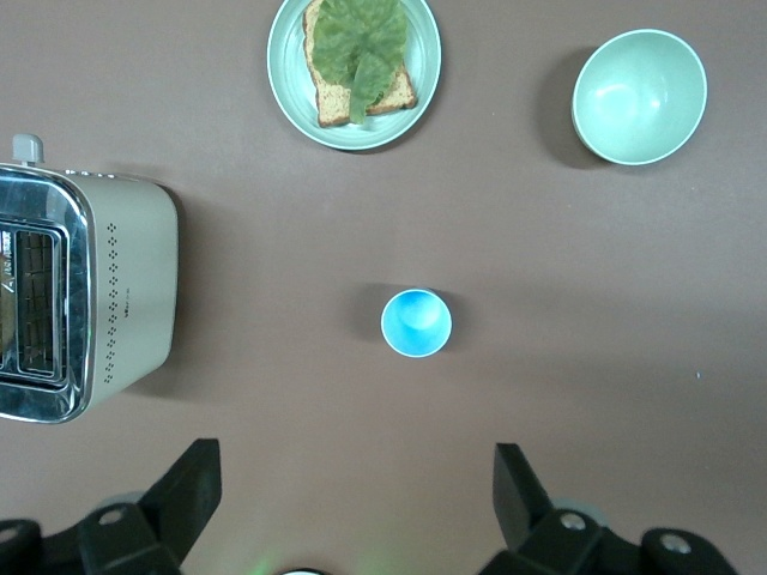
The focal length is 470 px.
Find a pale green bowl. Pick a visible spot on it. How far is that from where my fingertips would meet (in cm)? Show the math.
Where the fingertips would meet: at (358, 468), depth: about 16.4 cm
Pale green bowl: at (640, 92), depth: about 52.0 cm
Ahead = object depth - fingertip depth = 52.0 - 16.4 = 35.6 cm
Right of the fingertips: about 29.6 cm
Down from the fingertips: about -28.8 cm
Total distance = sqrt(ahead^2 + right^2 + down^2) = sqrt(35.6^2 + 29.6^2 + (-28.8)^2) = 54.5 cm
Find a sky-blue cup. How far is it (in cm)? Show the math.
Location: (416, 322)
Edge pixels: (381, 323), (451, 323)
Span in pixels = 451 - 381 = 70 px
True span: about 8.2 cm
Distance from the camera = focal length * true span / span in pixels = 470 * 8.2 / 70 = 55.1 cm
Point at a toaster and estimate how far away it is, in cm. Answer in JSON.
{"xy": [89, 238], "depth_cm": 43.0}
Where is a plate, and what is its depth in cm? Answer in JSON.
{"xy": [291, 83], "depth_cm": 54.7}
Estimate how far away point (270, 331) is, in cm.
61.7
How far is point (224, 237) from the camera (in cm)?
59.9
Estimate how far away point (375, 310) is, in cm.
60.2
